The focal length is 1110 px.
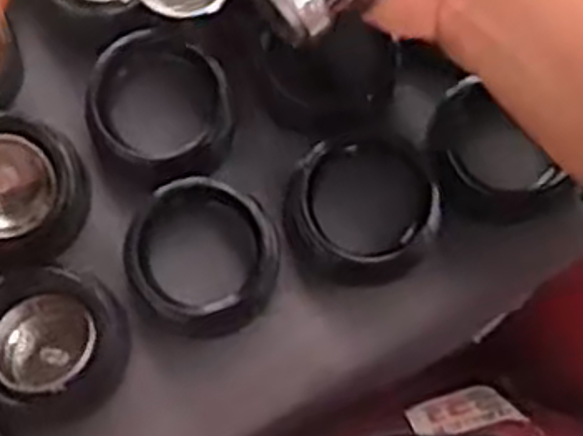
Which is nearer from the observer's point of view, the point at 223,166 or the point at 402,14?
the point at 402,14

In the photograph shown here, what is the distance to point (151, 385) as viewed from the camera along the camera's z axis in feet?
1.59

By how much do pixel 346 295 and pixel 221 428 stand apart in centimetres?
8.0

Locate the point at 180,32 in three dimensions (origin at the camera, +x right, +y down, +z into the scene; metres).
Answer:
(-0.051, -0.085, 0.500)

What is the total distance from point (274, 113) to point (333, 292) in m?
0.09

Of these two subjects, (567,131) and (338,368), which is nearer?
(567,131)

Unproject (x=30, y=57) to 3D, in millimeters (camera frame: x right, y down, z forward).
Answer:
(-121, -75, 507)

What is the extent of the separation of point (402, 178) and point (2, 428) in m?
0.21

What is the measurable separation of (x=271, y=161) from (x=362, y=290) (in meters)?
0.07

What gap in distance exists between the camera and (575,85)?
0.38m

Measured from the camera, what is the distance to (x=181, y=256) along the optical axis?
1.574 feet

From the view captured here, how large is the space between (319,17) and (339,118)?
0.10 m

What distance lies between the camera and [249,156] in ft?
1.66

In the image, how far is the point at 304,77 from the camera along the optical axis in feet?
1.67

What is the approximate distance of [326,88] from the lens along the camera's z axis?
51.1cm

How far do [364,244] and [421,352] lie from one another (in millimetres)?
73

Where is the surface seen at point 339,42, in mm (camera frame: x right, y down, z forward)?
(22, -81, 508)

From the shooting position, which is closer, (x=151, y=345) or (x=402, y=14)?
(x=402, y=14)

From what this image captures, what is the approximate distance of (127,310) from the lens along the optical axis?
48.3 centimetres

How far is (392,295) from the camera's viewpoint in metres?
0.51

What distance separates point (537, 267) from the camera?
0.55 m
